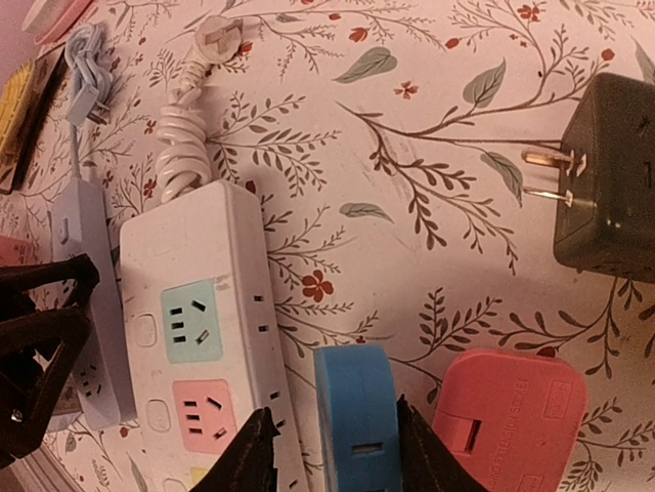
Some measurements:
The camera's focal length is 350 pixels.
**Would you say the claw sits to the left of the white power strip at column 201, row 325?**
No.

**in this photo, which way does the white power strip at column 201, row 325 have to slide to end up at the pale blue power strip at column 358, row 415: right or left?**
right

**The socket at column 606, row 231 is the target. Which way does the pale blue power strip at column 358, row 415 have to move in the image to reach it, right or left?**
right

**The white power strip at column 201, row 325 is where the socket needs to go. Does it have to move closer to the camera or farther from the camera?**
farther

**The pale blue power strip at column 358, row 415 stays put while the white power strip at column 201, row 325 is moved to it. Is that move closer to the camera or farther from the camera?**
closer

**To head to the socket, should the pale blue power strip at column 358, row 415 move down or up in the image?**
up

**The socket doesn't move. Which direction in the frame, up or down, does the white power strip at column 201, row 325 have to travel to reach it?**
up

